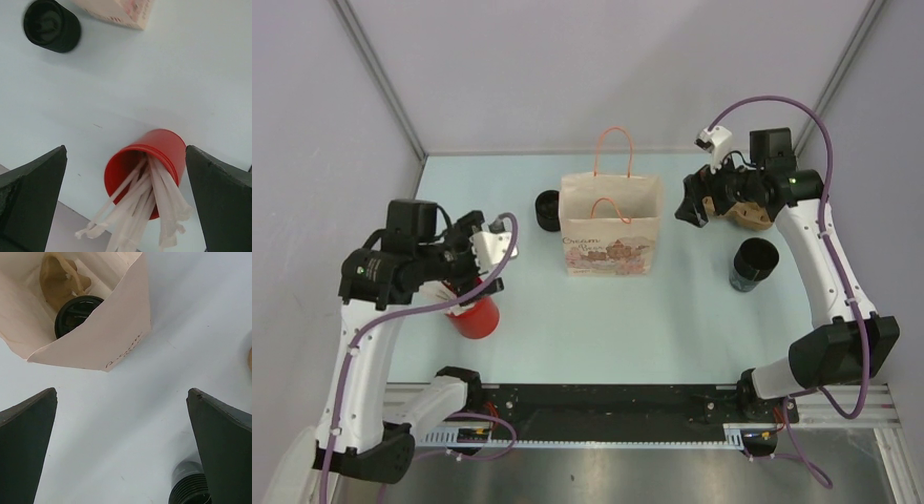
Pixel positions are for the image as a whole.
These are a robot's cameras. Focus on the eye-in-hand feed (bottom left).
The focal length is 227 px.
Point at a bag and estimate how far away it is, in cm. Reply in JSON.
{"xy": [109, 337], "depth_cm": 23.2}
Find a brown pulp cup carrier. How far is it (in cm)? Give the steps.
Location: (60, 279)
Edge pixels: (43, 295), (75, 264)
Span in pixels = sqrt((75 - 43)^2 + (295 - 264)^2) = 45 px
True span: about 8.2 cm
Depth = focal length * true span / span in pixels = 227 * 8.2 / 45 = 41.4 cm
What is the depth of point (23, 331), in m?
0.211
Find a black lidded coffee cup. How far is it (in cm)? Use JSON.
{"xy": [76, 315], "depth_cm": 30.8}
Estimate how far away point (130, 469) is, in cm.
40.0
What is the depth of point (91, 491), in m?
0.407
